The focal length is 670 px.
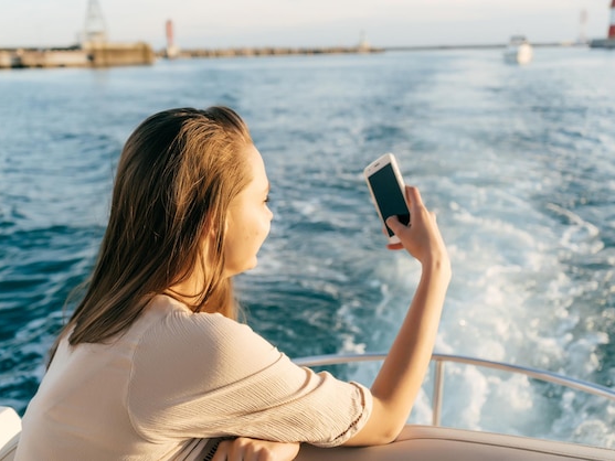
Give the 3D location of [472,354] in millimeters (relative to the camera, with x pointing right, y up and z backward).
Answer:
(1043, -787, -4267)

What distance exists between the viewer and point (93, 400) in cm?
78

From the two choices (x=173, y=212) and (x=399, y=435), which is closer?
(x=173, y=212)

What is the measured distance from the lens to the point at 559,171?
351 inches

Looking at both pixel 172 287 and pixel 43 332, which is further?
pixel 43 332

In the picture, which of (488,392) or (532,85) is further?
(532,85)

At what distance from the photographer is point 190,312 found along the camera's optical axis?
0.80 m

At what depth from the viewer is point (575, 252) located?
5947 millimetres

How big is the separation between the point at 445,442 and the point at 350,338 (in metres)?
3.70

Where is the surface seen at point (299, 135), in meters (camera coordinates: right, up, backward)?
(-0.15, 1.88, -13.24)

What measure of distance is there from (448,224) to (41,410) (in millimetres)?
6093

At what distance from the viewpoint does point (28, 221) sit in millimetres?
7915

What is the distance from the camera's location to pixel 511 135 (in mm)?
11558

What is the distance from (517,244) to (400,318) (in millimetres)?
1782

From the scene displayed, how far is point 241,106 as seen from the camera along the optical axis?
18077 millimetres

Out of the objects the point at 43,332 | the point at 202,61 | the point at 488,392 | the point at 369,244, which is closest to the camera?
the point at 488,392

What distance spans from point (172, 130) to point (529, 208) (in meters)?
6.81

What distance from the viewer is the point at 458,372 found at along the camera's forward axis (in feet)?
12.7

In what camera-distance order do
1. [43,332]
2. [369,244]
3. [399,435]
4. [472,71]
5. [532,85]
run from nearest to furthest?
1. [399,435]
2. [43,332]
3. [369,244]
4. [532,85]
5. [472,71]

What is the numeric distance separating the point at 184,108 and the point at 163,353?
1.14 feet

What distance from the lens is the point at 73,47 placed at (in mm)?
69354

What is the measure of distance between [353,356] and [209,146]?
83cm

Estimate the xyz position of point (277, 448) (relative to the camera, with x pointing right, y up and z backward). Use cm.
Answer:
(-4, -28, -86)
